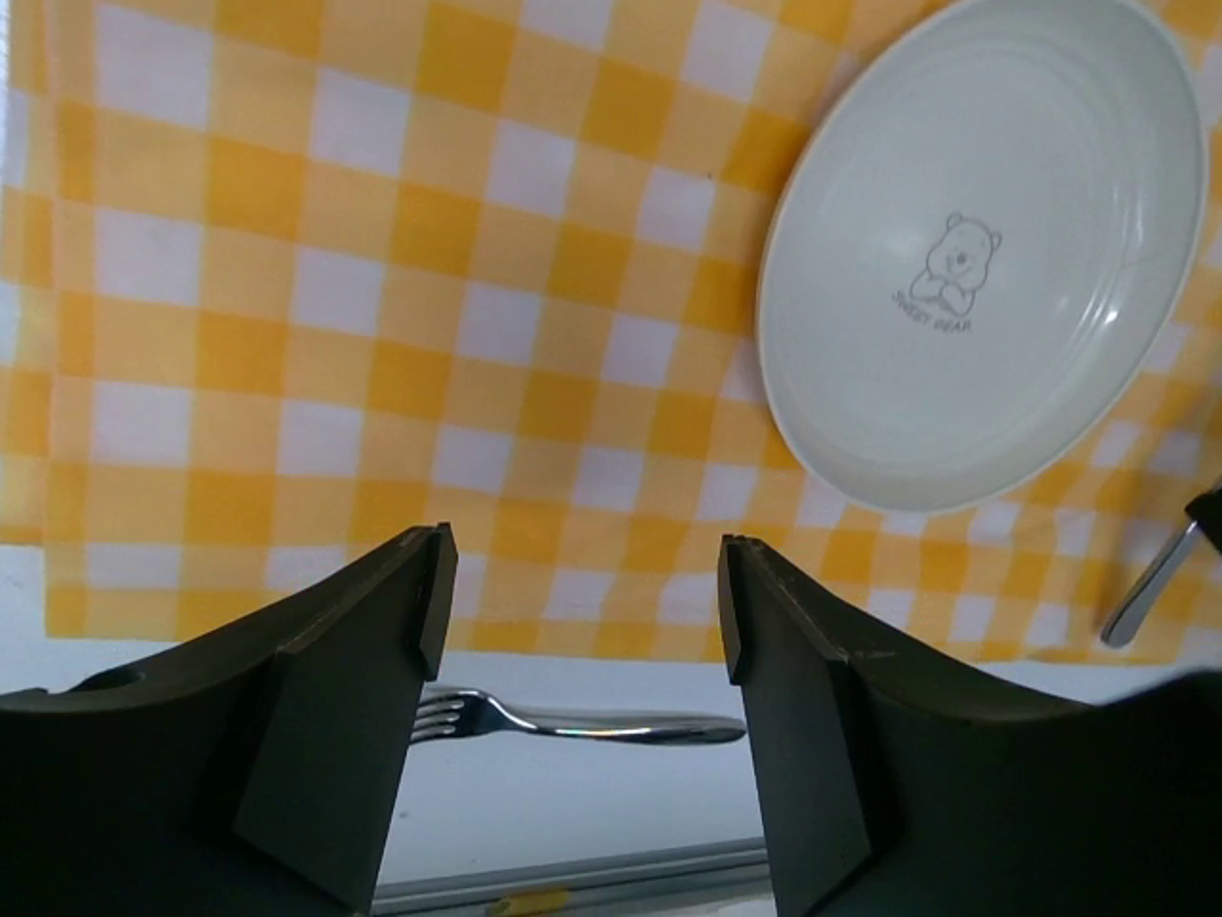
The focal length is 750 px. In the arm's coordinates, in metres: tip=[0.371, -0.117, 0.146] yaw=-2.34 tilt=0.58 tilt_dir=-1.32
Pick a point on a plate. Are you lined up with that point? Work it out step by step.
Plate: pixel (976, 270)
Where the gripper would land: (479, 378)
Gap right in the picture ≈ 0.202 m
Gap up in the picture ≈ 0.029 m
Picture right, in the arm's axes = (cos(yaw), sin(yaw)) = (cos(-2.34), sin(-2.34)) = (-0.696, -0.718)
Picture up, in the arm's axes = (-sin(yaw), cos(yaw)) = (0.718, -0.696)
Move = gap right × picture right + gap up × picture up = 0.202 × (-0.696, -0.718) + 0.029 × (0.718, -0.696) = (-0.120, -0.165) m
New position = tip + move = (0.371, -0.117) + (-0.120, -0.165) = (0.251, -0.282) m
Distance to move = √((-0.120)² + (-0.165)²) = 0.204 m
Lined up (within 0.02 m)? 0.204 ≥ 0.02, so no
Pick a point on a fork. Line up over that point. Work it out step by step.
Fork: pixel (592, 725)
Where the gripper would land: (479, 378)
Gap right in the picture ≈ 0.043 m
Gap up in the picture ≈ -0.175 m
Picture right, in the arm's axes = (cos(yaw), sin(yaw)) = (cos(-2.34), sin(-2.34)) = (-0.696, -0.718)
Picture up, in the arm's axes = (-sin(yaw), cos(yaw)) = (0.718, -0.696)
Move = gap right × picture right + gap up × picture up = 0.043 × (-0.696, -0.718) + (-0.175) × (0.718, -0.696) = (-0.156, 0.091) m
New position = tip + move = (0.371, -0.117) + (-0.156, 0.091) = (0.215, -0.026) m
Distance to move = √((-0.156)² + 0.091²) = 0.181 m
Lined up to begin with (within 0.02 m)? 0.181 ≥ 0.02, so no
